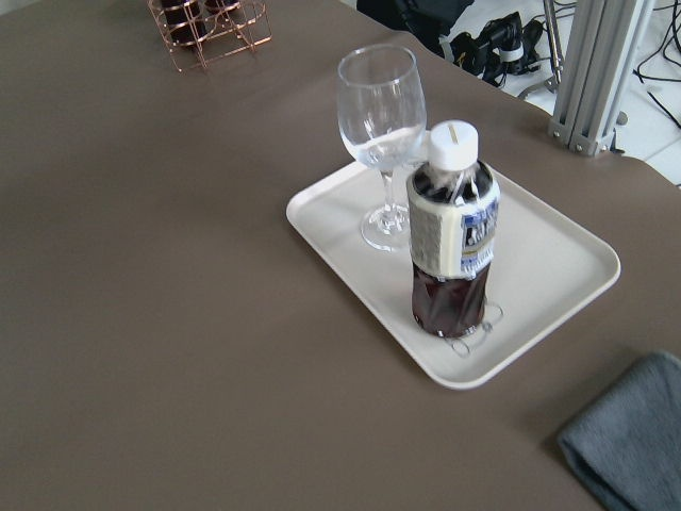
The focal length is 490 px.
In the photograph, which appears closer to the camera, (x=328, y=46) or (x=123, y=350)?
(x=123, y=350)

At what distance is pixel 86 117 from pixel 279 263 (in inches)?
19.48

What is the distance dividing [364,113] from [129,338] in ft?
1.076

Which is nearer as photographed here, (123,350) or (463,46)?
(123,350)

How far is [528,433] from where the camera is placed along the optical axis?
1.257ft

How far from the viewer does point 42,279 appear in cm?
58.0

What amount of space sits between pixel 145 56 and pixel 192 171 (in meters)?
0.388

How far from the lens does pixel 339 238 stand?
54.3 centimetres

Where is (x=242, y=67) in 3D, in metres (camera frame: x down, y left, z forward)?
(-0.313, 0.167, 0.825)

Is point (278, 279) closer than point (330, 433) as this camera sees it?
No

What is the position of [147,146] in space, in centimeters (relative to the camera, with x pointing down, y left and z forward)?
(-15.7, 28.4, 71.9)

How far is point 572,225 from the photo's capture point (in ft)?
1.618

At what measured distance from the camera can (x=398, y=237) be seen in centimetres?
52.7

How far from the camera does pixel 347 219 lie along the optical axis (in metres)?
0.559

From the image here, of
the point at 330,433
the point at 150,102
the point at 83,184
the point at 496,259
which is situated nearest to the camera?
the point at 330,433

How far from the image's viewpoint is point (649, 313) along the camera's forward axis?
43.0 cm

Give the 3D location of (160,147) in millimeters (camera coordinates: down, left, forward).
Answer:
(-155, 264, 714)

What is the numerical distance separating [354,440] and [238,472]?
0.098 meters

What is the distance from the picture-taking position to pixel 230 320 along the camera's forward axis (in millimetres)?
499

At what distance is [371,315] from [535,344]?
149 mm

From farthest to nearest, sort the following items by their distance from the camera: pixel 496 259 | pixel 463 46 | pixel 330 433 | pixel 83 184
pixel 463 46 > pixel 83 184 > pixel 496 259 > pixel 330 433

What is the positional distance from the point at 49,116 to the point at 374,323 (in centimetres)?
69.6

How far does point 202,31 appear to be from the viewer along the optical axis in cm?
88.7
